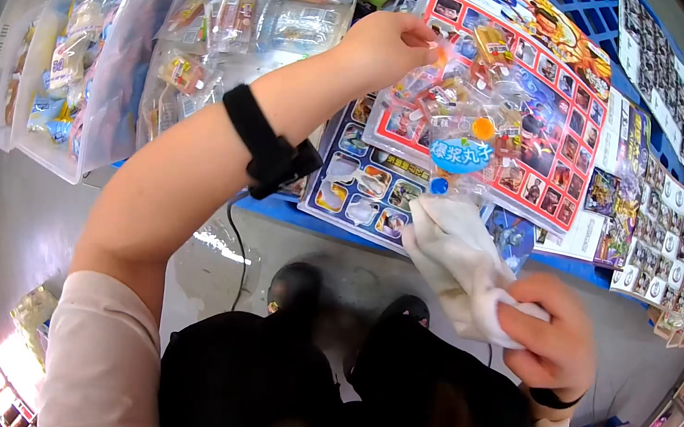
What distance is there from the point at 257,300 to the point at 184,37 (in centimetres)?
51.7

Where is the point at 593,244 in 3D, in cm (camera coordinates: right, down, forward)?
(47.3, 5.2, 38.0)

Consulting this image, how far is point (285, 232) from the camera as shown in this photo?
544 millimetres

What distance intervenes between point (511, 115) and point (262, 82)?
0.947 ft

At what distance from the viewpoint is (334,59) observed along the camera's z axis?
18.0 cm

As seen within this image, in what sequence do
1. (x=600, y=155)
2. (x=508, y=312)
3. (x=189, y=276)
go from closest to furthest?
(x=508, y=312) < (x=600, y=155) < (x=189, y=276)

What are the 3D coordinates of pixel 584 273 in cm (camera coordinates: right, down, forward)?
(47.7, 11.1, 40.0)

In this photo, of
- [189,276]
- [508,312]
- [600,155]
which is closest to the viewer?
[508,312]

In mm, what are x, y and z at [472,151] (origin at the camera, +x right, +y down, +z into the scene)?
(139, -67, 277)

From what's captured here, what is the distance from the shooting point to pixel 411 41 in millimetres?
247

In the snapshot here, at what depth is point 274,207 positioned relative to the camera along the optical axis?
385mm

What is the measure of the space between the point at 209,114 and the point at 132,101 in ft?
0.918

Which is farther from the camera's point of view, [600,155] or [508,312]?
[600,155]

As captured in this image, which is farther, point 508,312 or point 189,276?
point 189,276

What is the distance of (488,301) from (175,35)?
0.432 metres

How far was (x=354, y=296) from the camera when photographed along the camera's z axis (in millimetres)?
575

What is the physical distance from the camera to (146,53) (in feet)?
0.941

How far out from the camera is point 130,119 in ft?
1.033

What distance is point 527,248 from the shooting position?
0.378 meters

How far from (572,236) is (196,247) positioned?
0.735m

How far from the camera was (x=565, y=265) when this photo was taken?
397mm

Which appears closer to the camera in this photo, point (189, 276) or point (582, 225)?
point (582, 225)

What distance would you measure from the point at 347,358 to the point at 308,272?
0.245 meters
